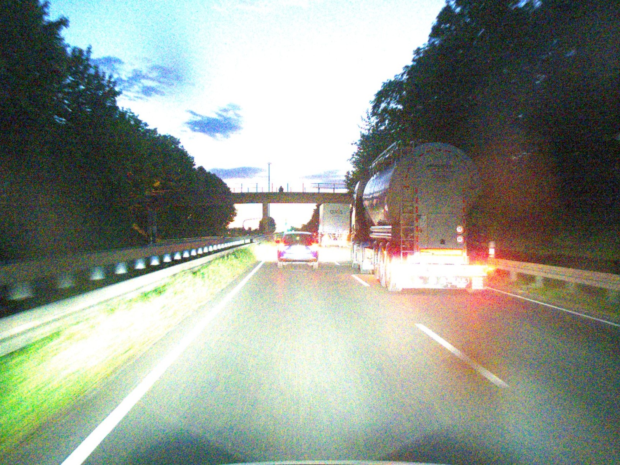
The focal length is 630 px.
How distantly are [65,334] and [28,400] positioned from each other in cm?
159

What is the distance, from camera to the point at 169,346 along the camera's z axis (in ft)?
26.4

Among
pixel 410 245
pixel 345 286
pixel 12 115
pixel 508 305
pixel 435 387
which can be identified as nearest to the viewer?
pixel 435 387

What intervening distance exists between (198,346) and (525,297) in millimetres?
9466

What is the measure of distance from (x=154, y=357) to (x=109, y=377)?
1.12 metres

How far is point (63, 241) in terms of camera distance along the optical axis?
4547 cm

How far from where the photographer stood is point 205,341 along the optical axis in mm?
8397

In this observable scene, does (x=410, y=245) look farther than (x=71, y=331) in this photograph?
Yes

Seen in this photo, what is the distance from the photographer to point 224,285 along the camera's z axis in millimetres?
16592

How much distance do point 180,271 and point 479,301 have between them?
6.66m

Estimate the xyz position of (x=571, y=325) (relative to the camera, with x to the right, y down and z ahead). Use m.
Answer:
(4.31, 1.46, 10.34)

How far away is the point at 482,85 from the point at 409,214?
37.6 feet

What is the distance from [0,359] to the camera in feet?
16.7

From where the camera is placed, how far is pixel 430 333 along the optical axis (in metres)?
9.27

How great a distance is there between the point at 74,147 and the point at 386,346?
3691cm

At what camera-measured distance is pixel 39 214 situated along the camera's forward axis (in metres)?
44.2

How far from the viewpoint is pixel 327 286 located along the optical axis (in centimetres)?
1682

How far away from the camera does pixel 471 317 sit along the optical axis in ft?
36.4

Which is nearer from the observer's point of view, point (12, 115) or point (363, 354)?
point (363, 354)

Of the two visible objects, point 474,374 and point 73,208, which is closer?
point 474,374

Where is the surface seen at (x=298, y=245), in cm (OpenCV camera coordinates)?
(-42, 47, 2410)

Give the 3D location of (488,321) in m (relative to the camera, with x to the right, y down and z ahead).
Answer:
(3.05, 1.45, 10.69)

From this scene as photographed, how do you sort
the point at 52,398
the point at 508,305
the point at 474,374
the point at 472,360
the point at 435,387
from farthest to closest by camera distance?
the point at 508,305
the point at 472,360
the point at 474,374
the point at 435,387
the point at 52,398
